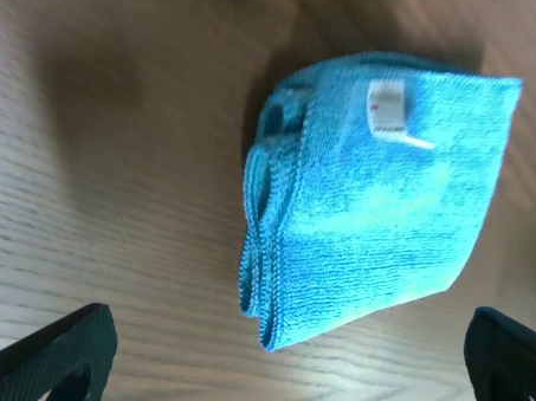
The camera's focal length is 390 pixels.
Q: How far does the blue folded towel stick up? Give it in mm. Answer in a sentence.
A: It stands 49 mm high.
